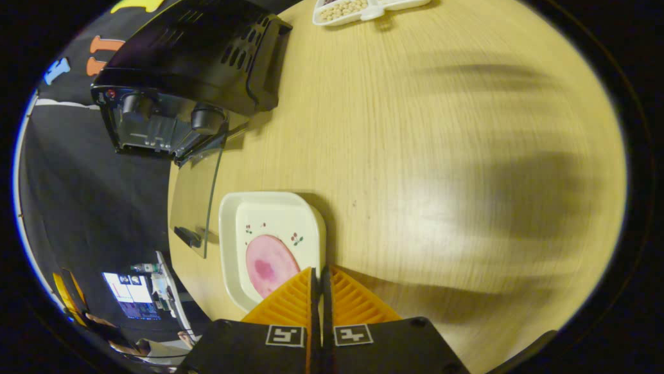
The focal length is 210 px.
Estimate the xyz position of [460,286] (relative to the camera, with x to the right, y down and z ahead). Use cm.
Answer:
(7.5, 6.4, 8.8)

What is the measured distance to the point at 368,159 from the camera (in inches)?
5.22

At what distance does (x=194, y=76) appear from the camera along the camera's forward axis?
122 millimetres

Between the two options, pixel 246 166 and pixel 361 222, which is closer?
pixel 361 222

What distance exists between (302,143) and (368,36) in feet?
0.432

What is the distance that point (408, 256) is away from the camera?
109mm

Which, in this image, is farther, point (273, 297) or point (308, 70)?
point (308, 70)

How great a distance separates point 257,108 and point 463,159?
0.186 meters

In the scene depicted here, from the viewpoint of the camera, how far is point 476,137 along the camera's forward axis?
0.093 m

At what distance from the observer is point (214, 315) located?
0.283 meters

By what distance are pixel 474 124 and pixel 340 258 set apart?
131 millimetres

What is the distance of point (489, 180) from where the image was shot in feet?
0.287

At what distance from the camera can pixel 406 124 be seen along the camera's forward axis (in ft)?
0.388

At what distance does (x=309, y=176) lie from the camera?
161 millimetres

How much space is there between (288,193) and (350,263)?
2.79 inches

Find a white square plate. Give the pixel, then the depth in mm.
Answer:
(271, 236), 169 mm

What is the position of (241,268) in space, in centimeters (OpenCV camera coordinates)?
(-9.9, 10.2, 19.6)

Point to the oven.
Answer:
(187,62)

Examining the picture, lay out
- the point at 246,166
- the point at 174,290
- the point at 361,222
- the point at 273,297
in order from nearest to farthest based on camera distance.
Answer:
the point at 273,297 → the point at 361,222 → the point at 246,166 → the point at 174,290
